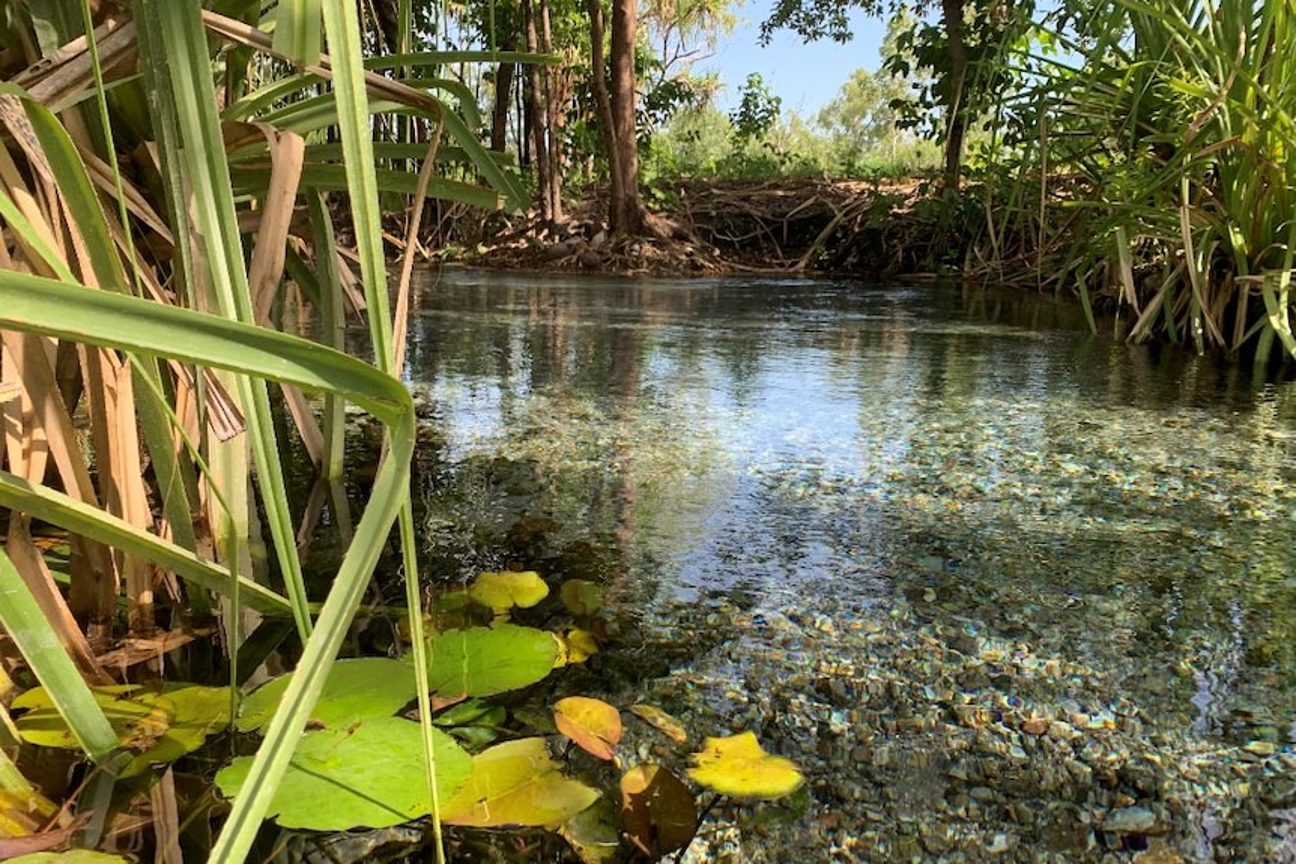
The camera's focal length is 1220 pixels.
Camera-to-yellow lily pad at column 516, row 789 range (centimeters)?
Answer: 86.9 centimetres
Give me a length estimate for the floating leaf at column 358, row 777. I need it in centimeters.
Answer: 17.6 centimetres
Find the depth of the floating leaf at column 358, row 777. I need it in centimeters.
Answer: 86.6 centimetres
